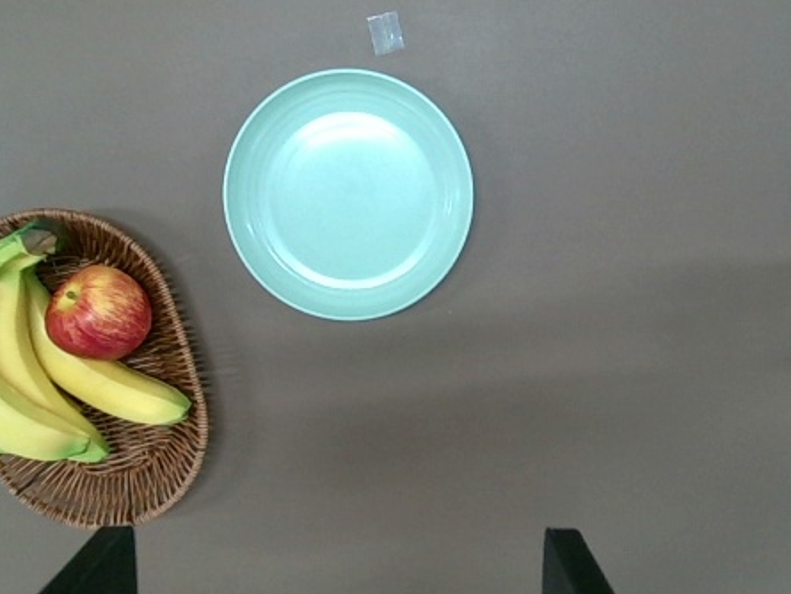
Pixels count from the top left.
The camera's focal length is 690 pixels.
If I push the red-yellow apple from its right side, will it move away from the centre or toward the centre of the photo?
Away from the centre
If this photo were flipped left to right, which half would the red-yellow apple appear in, right or left?
Right
